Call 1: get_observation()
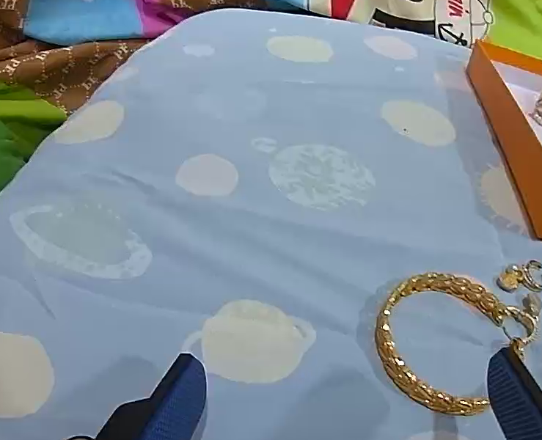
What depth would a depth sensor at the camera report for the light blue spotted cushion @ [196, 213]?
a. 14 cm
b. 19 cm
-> b
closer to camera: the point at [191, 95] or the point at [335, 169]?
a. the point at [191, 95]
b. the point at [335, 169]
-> b
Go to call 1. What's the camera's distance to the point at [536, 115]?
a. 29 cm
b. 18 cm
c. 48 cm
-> a
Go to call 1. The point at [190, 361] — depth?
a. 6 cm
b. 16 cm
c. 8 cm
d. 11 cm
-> d
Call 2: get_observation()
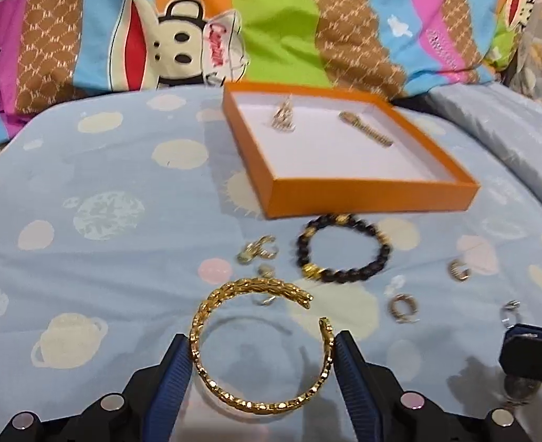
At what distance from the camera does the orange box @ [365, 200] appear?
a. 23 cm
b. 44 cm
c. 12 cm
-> a
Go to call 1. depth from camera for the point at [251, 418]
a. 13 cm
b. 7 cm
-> a
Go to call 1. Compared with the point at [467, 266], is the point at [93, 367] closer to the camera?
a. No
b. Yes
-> b
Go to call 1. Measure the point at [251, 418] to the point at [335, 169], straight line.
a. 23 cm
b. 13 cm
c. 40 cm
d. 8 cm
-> b
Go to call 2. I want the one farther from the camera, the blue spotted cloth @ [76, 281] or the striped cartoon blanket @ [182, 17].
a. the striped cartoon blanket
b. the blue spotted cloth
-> a
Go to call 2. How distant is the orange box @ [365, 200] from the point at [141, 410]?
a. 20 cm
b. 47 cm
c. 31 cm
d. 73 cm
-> a
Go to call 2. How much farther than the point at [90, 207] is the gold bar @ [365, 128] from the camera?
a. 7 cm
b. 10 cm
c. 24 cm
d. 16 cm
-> d
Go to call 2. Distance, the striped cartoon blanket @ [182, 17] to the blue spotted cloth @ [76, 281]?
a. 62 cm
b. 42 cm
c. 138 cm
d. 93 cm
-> b
